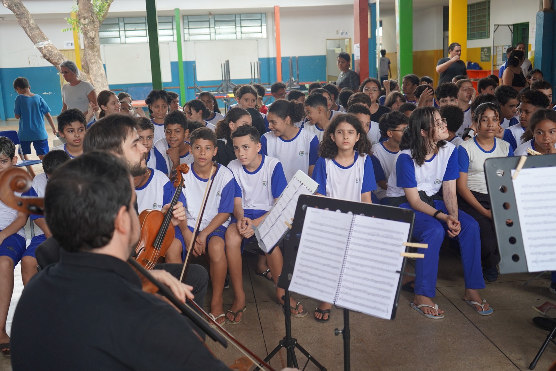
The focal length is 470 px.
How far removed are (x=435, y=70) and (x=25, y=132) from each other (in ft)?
45.5

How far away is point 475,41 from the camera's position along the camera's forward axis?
14.4 m

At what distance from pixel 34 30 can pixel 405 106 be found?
30.5 ft

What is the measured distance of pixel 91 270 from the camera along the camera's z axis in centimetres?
110

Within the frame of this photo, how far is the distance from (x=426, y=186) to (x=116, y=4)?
13.4 metres

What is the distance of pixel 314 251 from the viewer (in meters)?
1.88

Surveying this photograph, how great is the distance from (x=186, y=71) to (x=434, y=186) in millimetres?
13955

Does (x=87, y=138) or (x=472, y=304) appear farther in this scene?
(x=472, y=304)

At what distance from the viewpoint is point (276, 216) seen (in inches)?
97.4

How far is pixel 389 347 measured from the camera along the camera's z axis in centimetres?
248

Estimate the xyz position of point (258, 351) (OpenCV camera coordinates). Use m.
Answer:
(-0.11, 0.89, 2.52)

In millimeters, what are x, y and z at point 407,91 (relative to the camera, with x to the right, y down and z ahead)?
(1743, -1274, 6348)

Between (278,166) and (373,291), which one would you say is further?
(278,166)

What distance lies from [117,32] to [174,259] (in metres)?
14.6

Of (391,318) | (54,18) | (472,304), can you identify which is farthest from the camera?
(54,18)

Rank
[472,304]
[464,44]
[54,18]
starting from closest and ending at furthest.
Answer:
1. [472,304]
2. [464,44]
3. [54,18]

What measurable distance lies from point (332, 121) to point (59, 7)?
1374 cm

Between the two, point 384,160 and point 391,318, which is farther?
point 384,160

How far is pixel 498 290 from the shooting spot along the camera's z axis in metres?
3.09

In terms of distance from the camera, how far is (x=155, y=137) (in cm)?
457

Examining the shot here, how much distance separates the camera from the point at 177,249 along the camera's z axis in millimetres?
2840

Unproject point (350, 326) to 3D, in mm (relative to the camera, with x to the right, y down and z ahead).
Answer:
(419, 815, 2719)

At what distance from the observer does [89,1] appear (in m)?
10.2
